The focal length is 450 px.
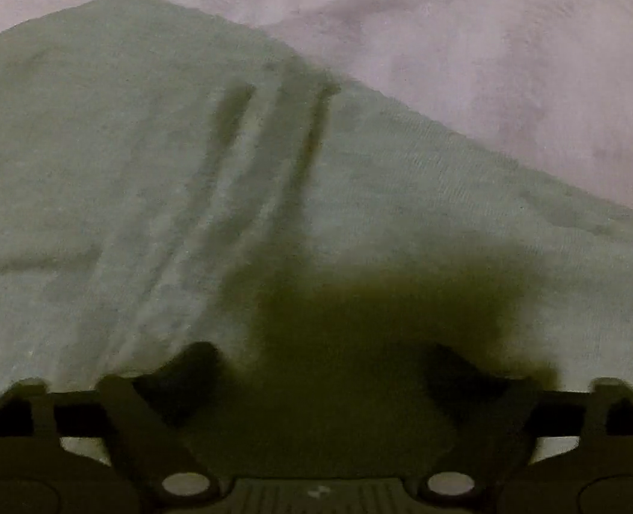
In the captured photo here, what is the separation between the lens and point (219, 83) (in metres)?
0.163

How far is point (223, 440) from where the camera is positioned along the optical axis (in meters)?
0.115

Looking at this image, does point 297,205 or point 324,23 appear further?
point 324,23

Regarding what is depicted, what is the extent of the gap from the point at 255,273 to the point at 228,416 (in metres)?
0.046

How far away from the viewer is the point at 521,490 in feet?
0.175

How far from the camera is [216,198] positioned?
0.482 ft

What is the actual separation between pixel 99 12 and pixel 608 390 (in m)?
0.240

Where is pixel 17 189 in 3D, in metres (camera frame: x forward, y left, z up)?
(0.134, 0.108, 0.025)

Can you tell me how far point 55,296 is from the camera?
0.420ft

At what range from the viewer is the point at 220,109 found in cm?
15.8

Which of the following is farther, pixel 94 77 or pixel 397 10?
pixel 397 10

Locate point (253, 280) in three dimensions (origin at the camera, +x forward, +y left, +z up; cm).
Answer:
(14.1, 2.0, -0.7)

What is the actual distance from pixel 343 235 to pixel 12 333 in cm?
11.7

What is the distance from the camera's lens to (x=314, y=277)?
143 mm

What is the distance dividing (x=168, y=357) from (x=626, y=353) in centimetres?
17.1

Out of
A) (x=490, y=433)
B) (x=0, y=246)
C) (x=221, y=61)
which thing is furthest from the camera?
(x=221, y=61)

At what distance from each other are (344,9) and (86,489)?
0.215m

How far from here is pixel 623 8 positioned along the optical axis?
9.60 inches

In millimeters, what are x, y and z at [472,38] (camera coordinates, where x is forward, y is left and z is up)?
(197, -79, 110)

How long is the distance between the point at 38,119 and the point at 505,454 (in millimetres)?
184

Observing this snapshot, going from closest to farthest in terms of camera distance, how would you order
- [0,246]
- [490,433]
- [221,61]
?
[490,433] < [0,246] < [221,61]

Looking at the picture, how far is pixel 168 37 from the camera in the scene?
0.554 ft
